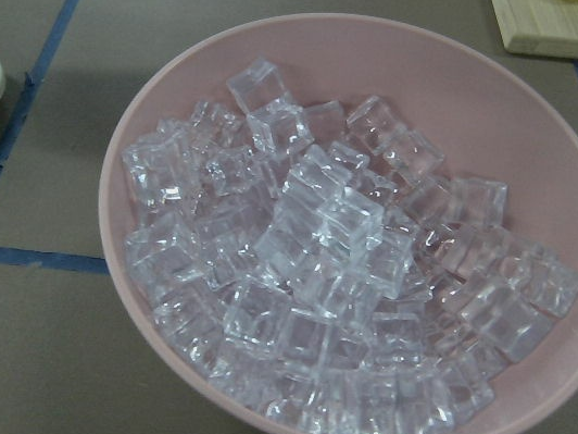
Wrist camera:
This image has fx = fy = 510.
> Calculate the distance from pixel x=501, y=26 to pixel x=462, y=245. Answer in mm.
roughly 255 mm
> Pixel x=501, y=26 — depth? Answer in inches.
roughly 16.2 in
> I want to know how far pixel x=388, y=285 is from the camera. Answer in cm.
roughly 21.8 cm
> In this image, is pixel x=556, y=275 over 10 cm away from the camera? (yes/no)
yes
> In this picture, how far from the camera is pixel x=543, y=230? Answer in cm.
roughly 23.3 cm
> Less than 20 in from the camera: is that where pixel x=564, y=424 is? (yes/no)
yes
